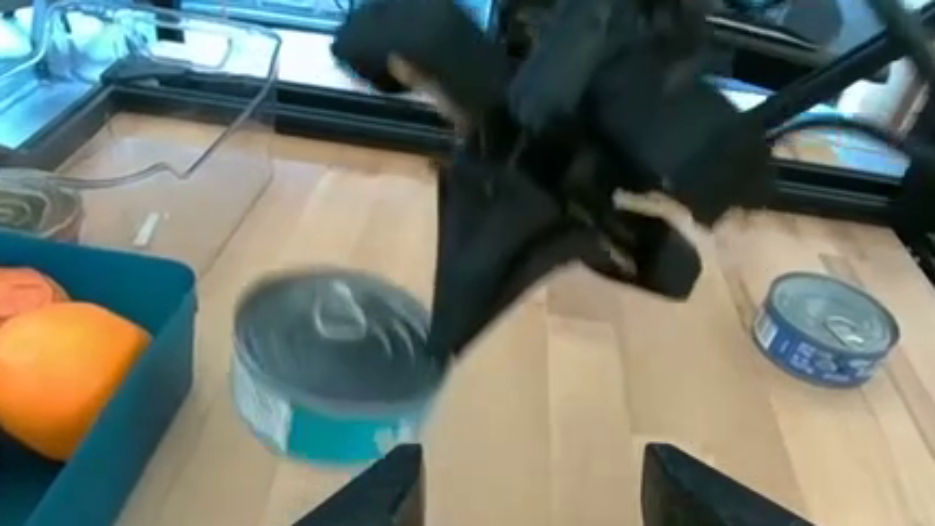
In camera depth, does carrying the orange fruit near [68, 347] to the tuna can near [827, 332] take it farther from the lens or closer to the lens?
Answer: farther
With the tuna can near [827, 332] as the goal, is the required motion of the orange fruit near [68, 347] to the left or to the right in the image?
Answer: right
